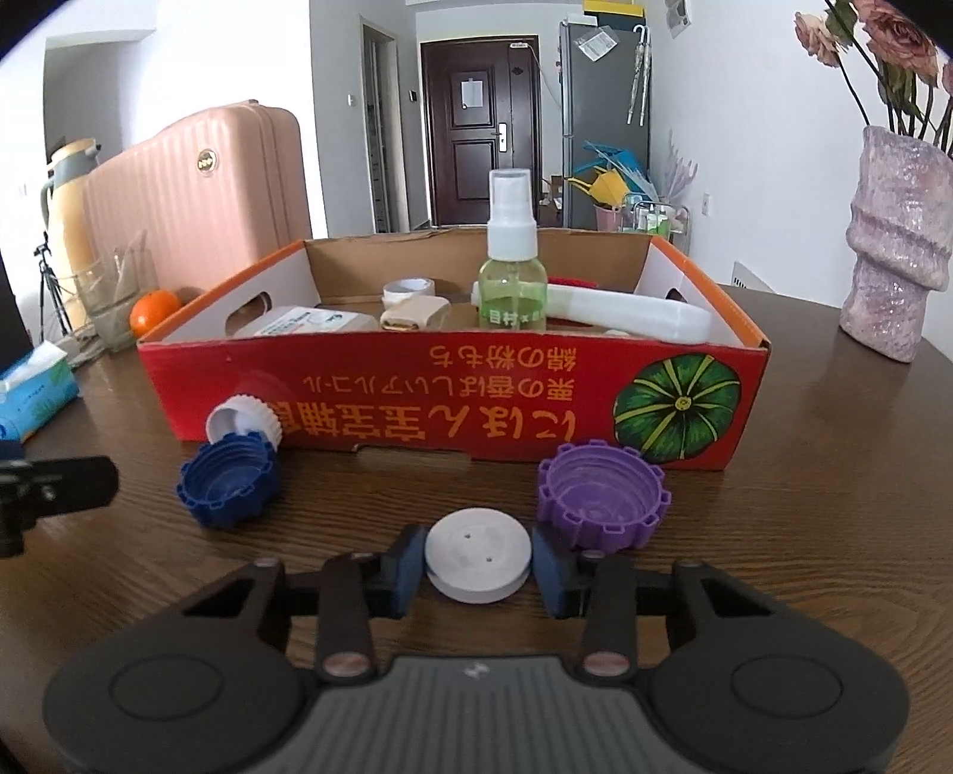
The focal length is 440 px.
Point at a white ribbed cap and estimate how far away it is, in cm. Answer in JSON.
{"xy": [244, 420], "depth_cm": 20.3}
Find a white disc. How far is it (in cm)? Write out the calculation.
Location: (477, 555)
Edges: (478, 507), (478, 604)
Apparent size = 604 - 507 = 97 px
True size ≈ 3.3 cm
Distance = focal length * true size / apparent size = 440 * 3.3 / 97 = 15.0 cm
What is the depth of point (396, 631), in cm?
14.5
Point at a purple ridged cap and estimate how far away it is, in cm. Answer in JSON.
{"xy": [602, 499], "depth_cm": 16.8}
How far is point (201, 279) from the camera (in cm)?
42.0
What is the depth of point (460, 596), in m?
0.142
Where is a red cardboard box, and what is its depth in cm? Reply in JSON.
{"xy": [416, 410], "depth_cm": 20.2}
